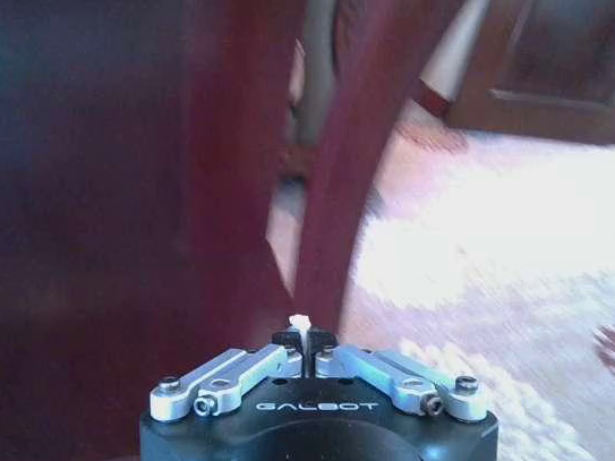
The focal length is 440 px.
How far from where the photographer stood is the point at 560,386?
0.861m

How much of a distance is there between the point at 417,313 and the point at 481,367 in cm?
16.2

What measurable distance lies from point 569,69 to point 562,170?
0.418 metres

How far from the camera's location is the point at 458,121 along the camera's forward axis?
1845 millimetres

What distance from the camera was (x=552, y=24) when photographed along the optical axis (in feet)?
5.482

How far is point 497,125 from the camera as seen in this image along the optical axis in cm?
186.0

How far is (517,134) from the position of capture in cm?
188.4

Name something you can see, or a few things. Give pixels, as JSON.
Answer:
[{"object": "table leg", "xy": [359, 156]}, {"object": "small white scrap", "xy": [300, 323]}]

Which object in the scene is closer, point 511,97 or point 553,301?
point 553,301

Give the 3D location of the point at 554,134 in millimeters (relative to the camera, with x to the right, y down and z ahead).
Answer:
(1024, -400, 1902)

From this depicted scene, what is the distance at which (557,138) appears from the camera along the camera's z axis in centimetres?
191.3

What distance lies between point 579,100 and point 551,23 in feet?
1.164

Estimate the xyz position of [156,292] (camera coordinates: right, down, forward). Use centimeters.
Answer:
(-25.0, 10.3, 72.0)

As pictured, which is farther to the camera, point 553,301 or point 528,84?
point 528,84

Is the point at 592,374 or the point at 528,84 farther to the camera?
the point at 528,84

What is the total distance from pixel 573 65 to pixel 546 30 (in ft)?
0.644

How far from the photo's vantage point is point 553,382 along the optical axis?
0.868m

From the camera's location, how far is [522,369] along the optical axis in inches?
34.55
